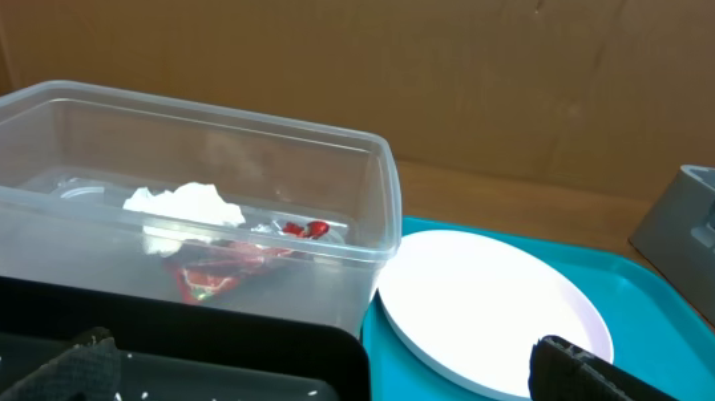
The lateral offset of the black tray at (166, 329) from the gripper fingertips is 0.100m to the left.
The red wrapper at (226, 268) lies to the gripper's left.
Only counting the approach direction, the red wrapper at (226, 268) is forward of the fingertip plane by 0.143m.
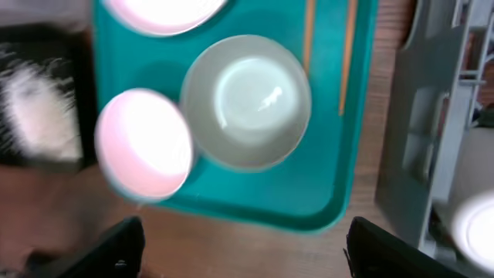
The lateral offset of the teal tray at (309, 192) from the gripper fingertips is 0.070m to the right.
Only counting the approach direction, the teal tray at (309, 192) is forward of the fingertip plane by 0.151m.
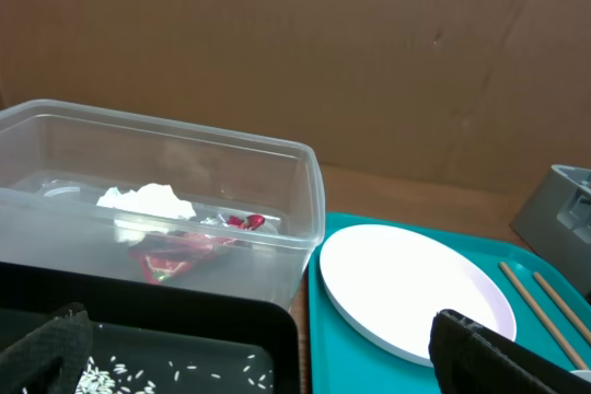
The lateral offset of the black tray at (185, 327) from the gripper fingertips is 0.060m to the left.
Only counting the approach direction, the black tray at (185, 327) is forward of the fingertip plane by 0.133m.
